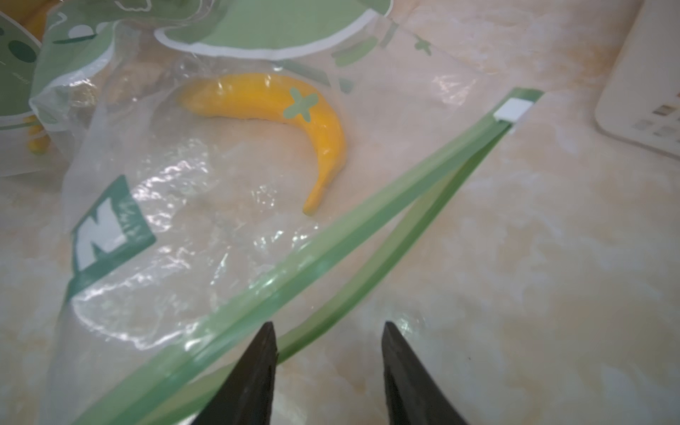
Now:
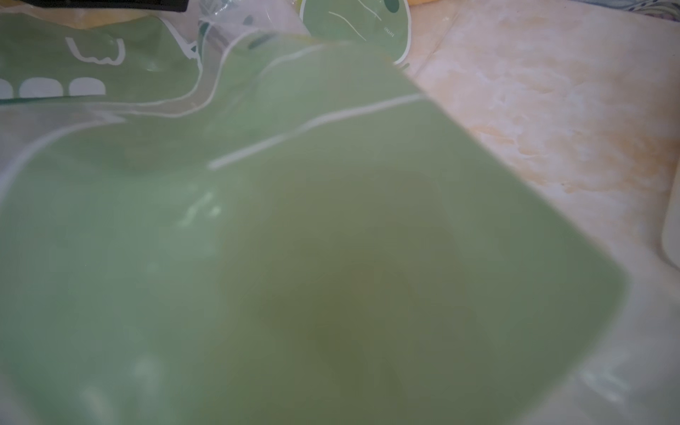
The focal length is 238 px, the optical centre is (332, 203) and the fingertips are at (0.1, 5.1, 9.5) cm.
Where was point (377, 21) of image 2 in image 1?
out of view
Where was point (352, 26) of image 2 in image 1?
out of view
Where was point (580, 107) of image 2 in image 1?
[540, 32]
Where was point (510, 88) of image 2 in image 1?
[479, 26]
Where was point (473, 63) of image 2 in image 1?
[448, 12]
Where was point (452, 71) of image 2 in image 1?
[429, 20]
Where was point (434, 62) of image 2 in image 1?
[414, 15]
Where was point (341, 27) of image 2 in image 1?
out of view
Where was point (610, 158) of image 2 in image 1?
[563, 66]
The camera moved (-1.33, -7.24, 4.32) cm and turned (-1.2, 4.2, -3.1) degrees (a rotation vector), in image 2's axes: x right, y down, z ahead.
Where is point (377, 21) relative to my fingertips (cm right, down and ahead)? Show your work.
Same point in image 1: out of view, so can't triangulate
Depth ≈ 22.0 cm
Right of the camera ≈ 4.2 cm
Down from the camera ≈ -15.7 cm
Offset = (right, down, depth) - fingertips = (4.2, -15.7, 22.0) - (0.1, 5.1, 9.5) = (4.1, -20.8, 12.5) cm
Between the fingers? no
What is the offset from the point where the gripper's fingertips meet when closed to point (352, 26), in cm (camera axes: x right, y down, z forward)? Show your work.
Same point in image 1: out of view, so can't triangulate
Depth ≈ 21.9 cm
Right of the camera ≈ 1.9 cm
Down from the camera ≈ -15.2 cm
Offset = (right, down, depth) - fingertips = (1.9, -15.2, 21.9) - (0.1, 5.1, 9.5) = (1.8, -20.3, 12.4) cm
Between the fingers? no
